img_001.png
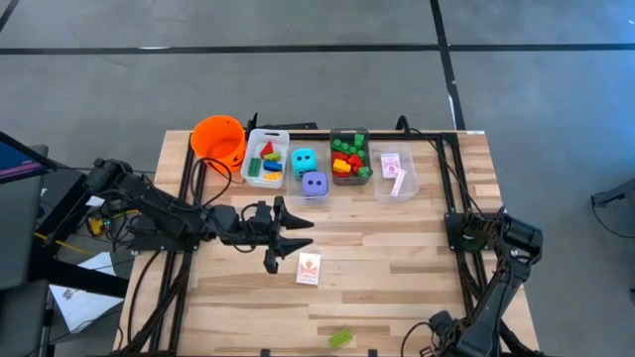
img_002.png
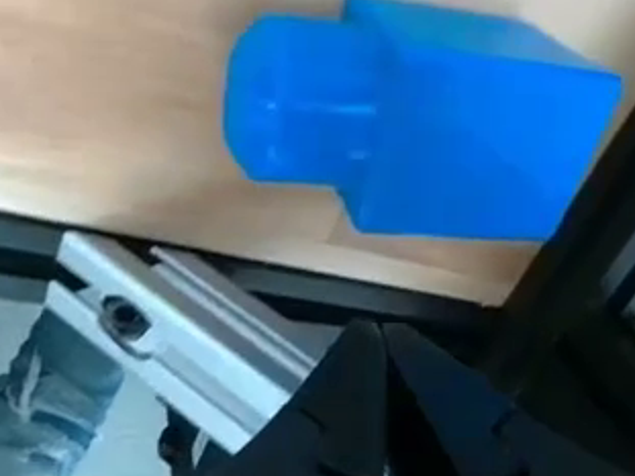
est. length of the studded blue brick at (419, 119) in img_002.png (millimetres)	65
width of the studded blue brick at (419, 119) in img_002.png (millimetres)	40
